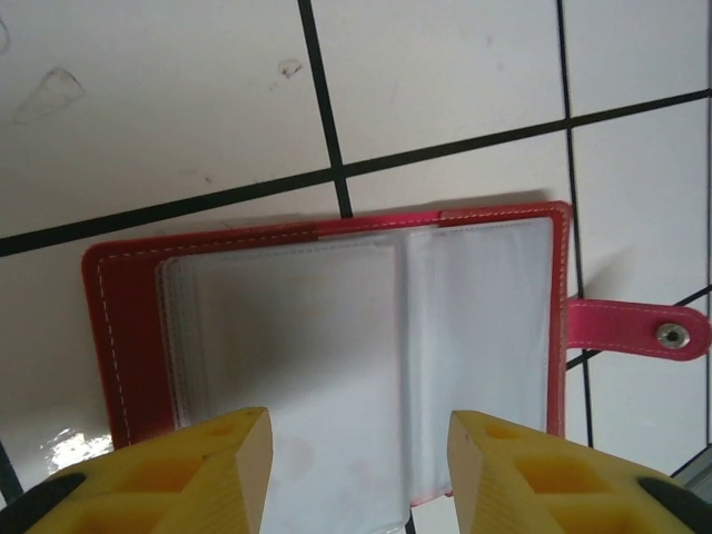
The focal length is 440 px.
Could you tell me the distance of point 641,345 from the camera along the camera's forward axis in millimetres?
169

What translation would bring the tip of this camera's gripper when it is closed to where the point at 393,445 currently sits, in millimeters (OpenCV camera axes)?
(11, 23, 48)

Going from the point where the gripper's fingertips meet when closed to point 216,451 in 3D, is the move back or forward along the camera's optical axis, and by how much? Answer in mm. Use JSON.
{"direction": "back", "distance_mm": 23}

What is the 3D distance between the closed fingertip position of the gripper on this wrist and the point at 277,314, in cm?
4.0

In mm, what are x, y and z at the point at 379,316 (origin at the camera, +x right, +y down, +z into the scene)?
(8, 14, 132)

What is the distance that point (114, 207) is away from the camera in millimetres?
105

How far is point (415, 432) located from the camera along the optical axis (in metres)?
0.150

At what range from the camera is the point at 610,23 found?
0.171 m

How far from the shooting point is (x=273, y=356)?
11.9 centimetres

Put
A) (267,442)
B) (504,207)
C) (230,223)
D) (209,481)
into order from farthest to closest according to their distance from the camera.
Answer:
1. (504,207)
2. (230,223)
3. (267,442)
4. (209,481)

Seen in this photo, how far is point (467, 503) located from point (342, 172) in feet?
0.296

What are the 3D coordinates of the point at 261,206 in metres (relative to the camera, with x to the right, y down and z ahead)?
(-0.025, -0.017, 0.121)

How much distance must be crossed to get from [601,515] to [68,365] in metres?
0.112

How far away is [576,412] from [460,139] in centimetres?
13.6

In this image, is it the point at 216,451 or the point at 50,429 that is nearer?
the point at 216,451

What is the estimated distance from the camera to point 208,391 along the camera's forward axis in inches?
4.49

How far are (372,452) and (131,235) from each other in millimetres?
93

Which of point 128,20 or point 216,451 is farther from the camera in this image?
point 128,20

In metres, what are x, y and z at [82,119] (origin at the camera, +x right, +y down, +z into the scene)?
(-0.062, -0.034, 0.099)

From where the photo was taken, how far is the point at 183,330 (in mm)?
110

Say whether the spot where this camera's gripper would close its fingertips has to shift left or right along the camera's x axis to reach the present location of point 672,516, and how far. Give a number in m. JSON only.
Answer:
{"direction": "right", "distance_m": 0.038}

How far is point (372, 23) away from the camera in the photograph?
0.418 feet

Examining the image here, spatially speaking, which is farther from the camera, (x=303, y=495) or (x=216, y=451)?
(x=303, y=495)

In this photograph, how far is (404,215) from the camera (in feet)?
0.454

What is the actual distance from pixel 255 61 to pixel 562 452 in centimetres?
11.2

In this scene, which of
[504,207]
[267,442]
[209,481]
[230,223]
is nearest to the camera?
[209,481]

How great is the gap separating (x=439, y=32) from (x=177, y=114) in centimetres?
8.5
